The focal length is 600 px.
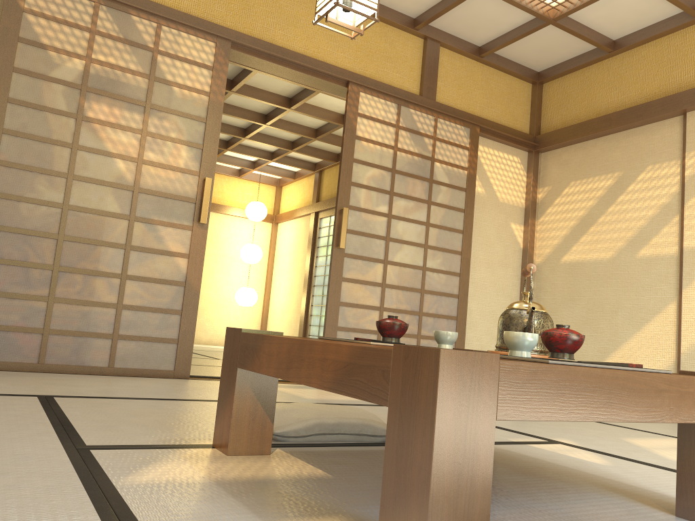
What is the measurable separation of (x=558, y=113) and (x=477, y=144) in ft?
3.06

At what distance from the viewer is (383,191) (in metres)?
4.64

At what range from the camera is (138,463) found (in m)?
1.47

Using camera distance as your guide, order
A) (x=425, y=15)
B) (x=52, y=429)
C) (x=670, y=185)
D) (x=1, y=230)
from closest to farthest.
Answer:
(x=52, y=429) < (x=1, y=230) < (x=670, y=185) < (x=425, y=15)

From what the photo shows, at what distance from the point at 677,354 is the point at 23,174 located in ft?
14.4

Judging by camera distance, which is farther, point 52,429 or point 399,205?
point 399,205

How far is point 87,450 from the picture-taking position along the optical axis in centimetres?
156

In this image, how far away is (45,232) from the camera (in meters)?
3.42

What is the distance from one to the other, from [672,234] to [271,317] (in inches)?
279

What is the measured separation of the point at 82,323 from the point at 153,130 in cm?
125

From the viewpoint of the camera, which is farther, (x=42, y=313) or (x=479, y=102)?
(x=479, y=102)

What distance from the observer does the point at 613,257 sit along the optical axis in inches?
190

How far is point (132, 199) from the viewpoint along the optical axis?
3679 mm

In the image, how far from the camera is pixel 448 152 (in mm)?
5007

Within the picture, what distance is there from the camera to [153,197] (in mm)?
3748

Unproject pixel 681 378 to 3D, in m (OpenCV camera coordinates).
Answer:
(0.71, 0.25, 1.28)

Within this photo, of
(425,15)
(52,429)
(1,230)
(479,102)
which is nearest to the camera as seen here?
(52,429)

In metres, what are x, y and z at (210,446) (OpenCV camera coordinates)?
(-0.40, 0.54, 1.76)

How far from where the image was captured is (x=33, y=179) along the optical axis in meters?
3.41

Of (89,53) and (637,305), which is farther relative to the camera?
(637,305)

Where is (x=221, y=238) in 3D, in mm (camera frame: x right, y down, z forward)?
(-2136, -374, 10210)

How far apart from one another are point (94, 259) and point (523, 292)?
2.63m

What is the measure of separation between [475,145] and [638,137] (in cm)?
127
